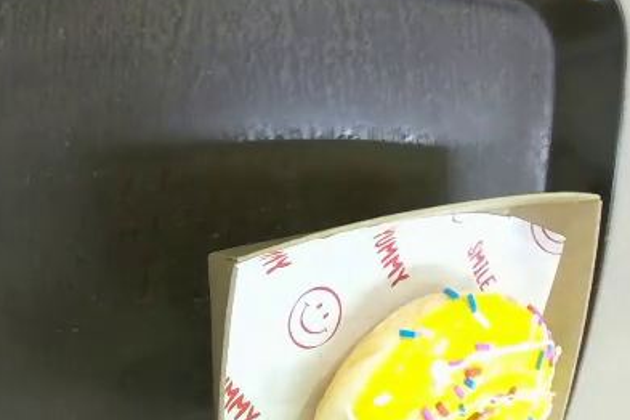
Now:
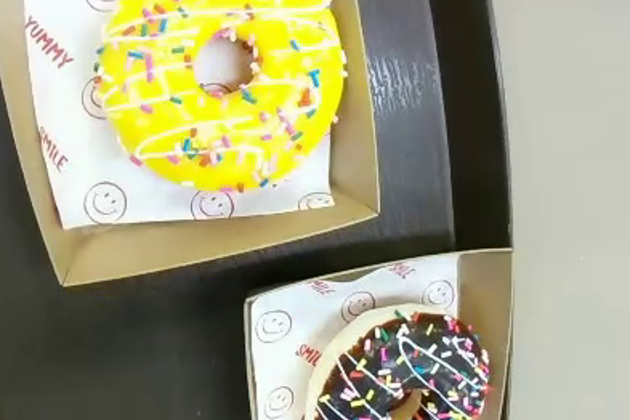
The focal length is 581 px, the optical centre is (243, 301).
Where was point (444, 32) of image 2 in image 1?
hidden
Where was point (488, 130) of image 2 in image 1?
hidden
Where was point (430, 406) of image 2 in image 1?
out of view
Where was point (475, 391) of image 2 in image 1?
out of view
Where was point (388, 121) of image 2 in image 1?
hidden
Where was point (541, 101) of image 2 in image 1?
[603, 347]
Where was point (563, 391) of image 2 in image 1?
out of view
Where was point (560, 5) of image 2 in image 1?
out of view
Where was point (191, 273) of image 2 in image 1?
out of view
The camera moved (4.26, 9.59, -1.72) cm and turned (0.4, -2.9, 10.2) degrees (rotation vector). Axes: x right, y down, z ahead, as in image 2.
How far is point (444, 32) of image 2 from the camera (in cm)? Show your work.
In image 1: hidden, so can't triangulate
Depth by eye ≈ 23.7 cm
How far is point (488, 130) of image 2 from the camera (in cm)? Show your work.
In image 1: hidden, so can't triangulate
Depth by eye ≈ 24.1 cm
